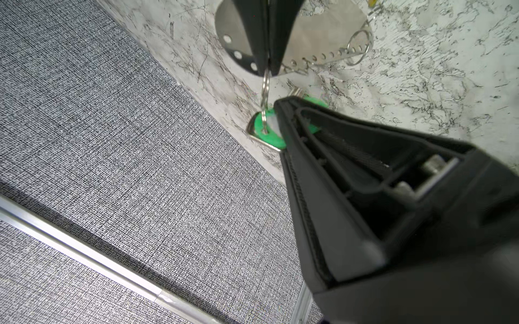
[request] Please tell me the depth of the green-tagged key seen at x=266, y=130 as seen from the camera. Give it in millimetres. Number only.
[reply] 89
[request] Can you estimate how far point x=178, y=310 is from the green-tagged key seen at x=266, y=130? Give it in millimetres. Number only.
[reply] 590
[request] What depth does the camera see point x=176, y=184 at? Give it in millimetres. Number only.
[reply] 571
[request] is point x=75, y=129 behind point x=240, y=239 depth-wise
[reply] No
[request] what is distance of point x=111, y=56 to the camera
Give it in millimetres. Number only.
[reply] 531
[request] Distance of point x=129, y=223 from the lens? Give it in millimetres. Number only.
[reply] 487
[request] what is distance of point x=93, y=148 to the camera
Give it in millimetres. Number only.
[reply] 477
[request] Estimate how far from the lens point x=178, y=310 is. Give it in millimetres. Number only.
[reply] 483
